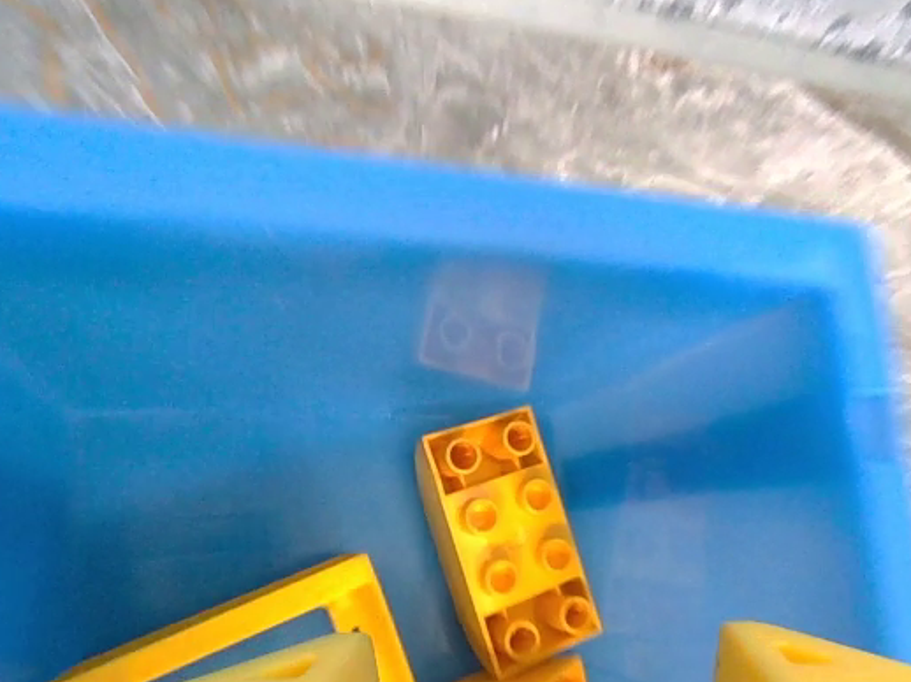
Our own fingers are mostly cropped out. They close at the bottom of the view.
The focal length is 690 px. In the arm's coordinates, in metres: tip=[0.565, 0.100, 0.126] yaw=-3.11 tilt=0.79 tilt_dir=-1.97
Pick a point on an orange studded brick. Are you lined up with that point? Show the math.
Orange studded brick: at (507, 540)
Going straight down, the gripper lands at: (403, 627)
Error right in the image ≈ 0.023 m
Error up in the image ≈ 0.021 m
Image right, in the arm's axes = (cos(yaw), sin(yaw)) = (cos(-3.11), sin(-3.11)) = (-1.000, -0.032)
Image up, in the arm's axes = (-sin(yaw), cos(yaw)) = (0.032, -1.000)
Move = error right × image right + error up × image up = 0.023 × (-1.000, -0.032) + 0.021 × (0.032, -1.000) = (-0.022, -0.022) m
New position = tip + move = (0.565, 0.100) + (-0.022, -0.022) = (0.543, 0.078) m
Length of the move = √((-0.022)² + (-0.022)²) = 0.031 m
Lined up (within 0.02 m)? 0.031 ≥ 0.02, so no
